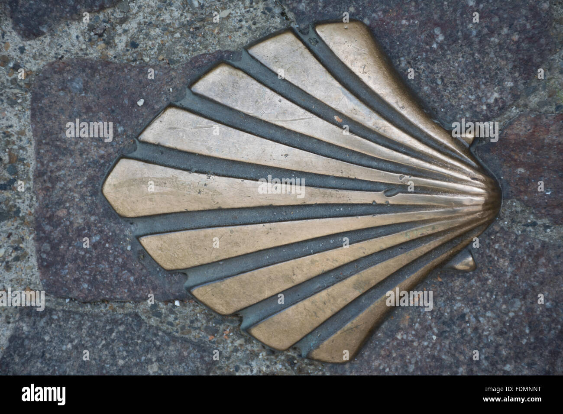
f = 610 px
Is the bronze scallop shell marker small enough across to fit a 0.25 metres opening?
Yep

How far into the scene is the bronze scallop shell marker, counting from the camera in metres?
0.214

